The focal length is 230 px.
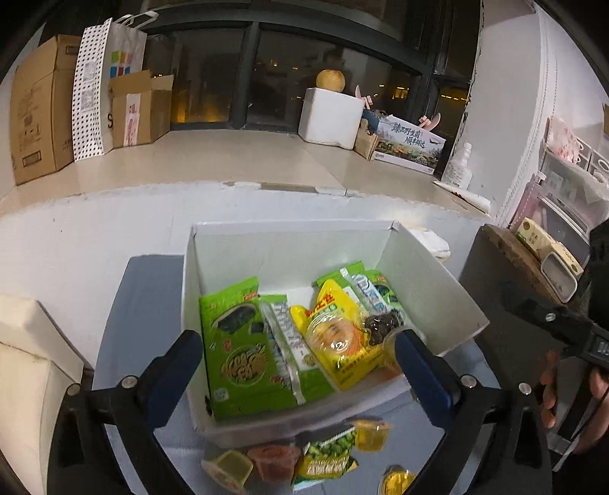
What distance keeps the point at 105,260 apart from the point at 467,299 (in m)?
0.568

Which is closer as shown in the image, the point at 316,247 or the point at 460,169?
the point at 316,247

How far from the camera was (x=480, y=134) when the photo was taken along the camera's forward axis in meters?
0.513

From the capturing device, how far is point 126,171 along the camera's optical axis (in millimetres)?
315

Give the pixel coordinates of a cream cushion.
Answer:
(30, 361)

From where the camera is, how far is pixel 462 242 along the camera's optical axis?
0.543 m

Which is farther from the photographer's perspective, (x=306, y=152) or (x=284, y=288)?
(x=306, y=152)

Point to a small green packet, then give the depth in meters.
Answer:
(327, 460), 0.151 meters

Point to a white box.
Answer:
(236, 423)

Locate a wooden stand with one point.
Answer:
(510, 266)

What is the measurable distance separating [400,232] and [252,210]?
0.227 metres

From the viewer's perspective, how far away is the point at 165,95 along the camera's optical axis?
19.18 inches

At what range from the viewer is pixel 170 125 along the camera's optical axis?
0.637 meters

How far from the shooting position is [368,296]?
12.39 inches

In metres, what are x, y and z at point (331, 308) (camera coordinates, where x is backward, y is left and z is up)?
(-0.293, -0.040, -0.057)

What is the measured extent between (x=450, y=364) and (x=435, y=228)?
31.9cm

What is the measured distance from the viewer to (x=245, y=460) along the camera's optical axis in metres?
0.146

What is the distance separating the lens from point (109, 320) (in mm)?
239

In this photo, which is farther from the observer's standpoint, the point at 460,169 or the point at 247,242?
the point at 460,169

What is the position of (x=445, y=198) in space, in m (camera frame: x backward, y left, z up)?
(-0.511, -0.379, 0.169)

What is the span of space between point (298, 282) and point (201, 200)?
18.8 centimetres
